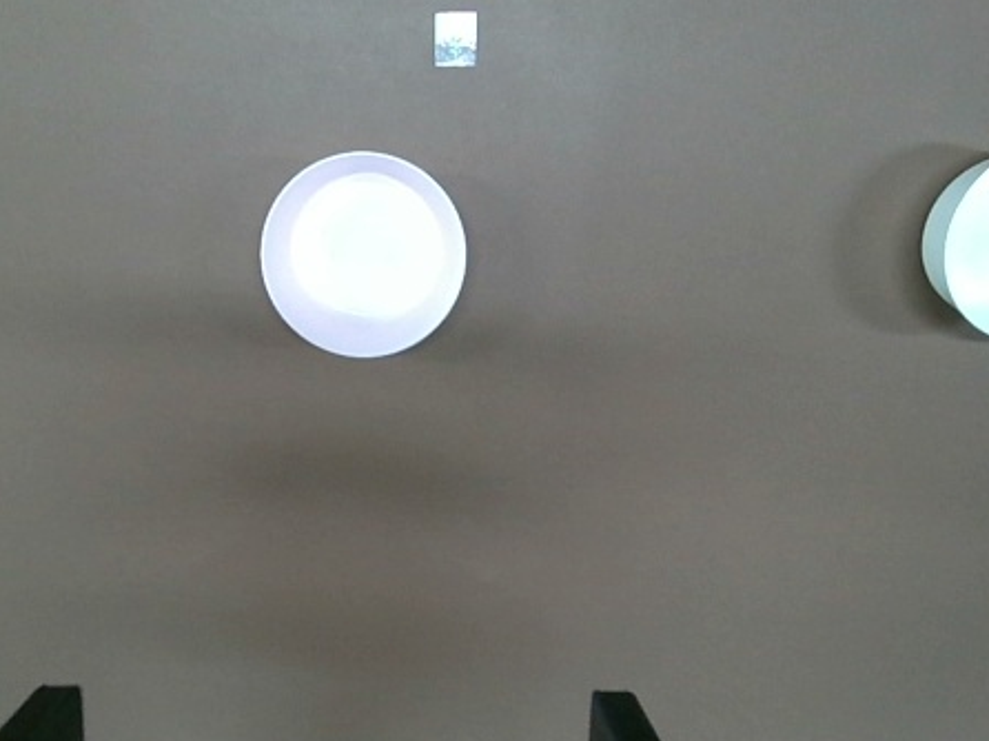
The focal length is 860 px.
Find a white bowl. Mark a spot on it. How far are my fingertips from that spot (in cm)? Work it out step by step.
Where the fingertips would meet: at (341, 707), depth ≈ 16.4 cm
White bowl: at (360, 240), depth ≈ 53.1 cm
Forward = object depth − fingertip depth = 53.1 − 16.4 = 36.7 cm
Right of the fingertips ≈ -1.1 cm
Down from the fingertips ≈ -15.0 cm
Distance = √(forward² + right² + down²) = √(36.7² + (-1.1)² + (-15.0)²) = 39.7 cm
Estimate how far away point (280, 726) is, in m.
0.622
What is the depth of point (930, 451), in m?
0.566
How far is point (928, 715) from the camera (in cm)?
61.7
